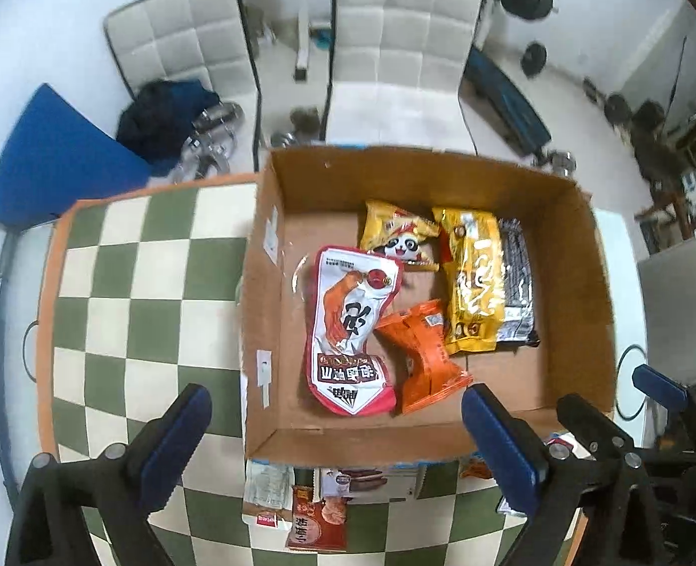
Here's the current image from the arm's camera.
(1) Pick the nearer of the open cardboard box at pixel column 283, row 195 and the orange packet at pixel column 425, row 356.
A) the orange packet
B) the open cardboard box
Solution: A
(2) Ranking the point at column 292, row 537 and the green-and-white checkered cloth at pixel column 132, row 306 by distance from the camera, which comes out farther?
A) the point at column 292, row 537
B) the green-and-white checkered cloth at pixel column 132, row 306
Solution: B
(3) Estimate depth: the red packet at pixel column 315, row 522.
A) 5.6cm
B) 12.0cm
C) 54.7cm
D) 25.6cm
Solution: D
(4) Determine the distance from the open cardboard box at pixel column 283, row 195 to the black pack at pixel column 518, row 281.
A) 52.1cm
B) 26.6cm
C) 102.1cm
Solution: B
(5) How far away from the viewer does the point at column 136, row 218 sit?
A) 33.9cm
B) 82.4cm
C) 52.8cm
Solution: A
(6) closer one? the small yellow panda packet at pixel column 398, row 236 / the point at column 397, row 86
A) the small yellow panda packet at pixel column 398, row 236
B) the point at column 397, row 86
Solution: A
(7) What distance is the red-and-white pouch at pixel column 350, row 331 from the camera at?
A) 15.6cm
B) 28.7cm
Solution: B
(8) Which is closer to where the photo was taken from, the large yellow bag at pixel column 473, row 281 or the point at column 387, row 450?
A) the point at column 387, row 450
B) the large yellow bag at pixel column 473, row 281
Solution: A
